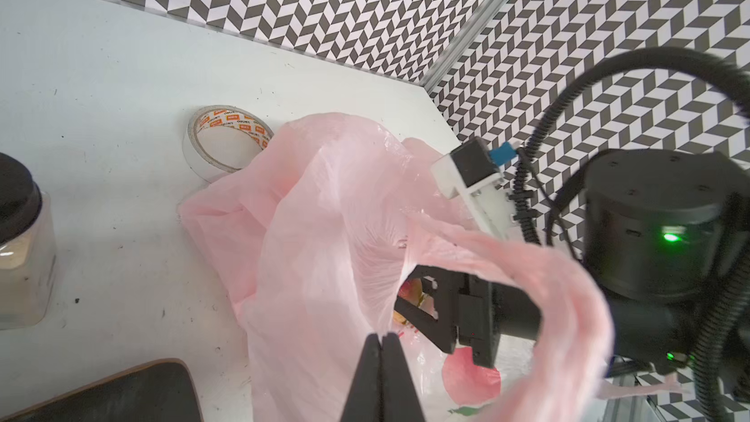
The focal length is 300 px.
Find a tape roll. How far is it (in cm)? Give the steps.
Location: (234, 137)
Edge pixels: (190, 167), (249, 112)
Size in the image = sqrt((249 - 190)**2 + (167 - 112)**2) = 81 px
Real size ~ 9.0 cm
Distance from the camera = focal length * real size / size in the image = 300 * 9.0 / 81 = 33.3 cm
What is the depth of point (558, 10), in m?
0.623
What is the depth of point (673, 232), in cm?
14.2
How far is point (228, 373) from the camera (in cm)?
22.8
